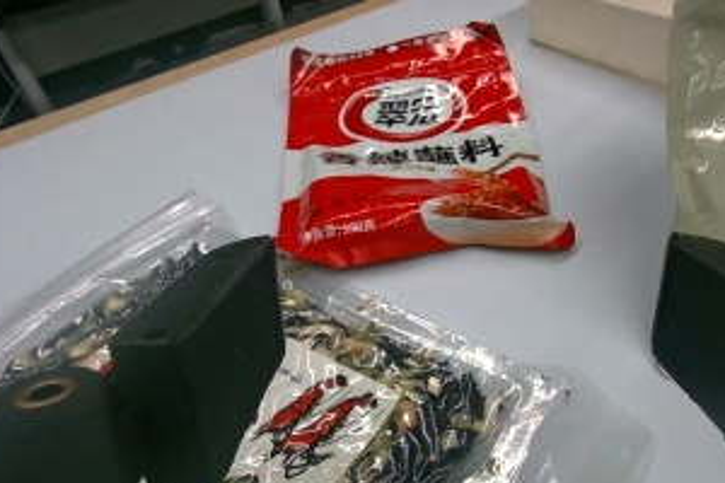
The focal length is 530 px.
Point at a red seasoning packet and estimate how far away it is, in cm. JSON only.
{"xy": [414, 179], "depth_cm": 28.9}
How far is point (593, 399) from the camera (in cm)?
20.7
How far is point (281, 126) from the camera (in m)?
0.36
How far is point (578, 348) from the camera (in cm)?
22.6
